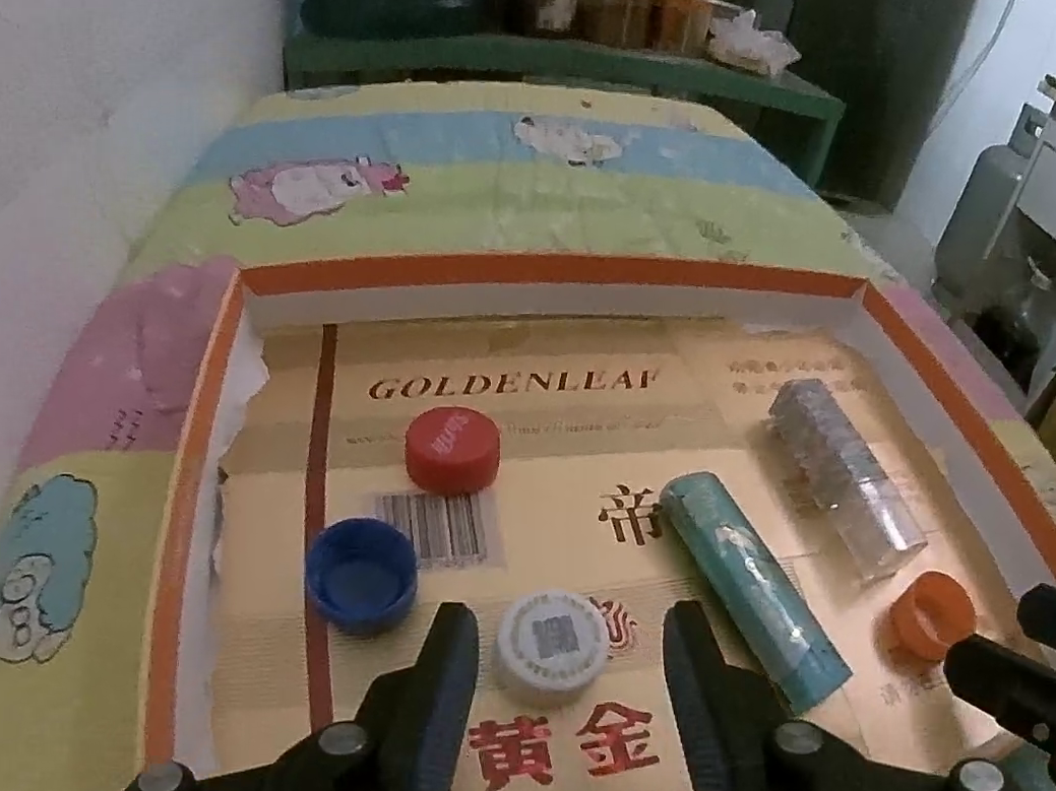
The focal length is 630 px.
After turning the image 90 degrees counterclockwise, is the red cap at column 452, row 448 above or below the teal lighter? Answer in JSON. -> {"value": "below"}
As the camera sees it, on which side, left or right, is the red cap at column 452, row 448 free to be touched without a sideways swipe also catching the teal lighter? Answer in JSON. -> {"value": "left"}
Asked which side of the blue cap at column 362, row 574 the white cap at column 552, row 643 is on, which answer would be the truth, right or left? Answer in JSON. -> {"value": "right"}
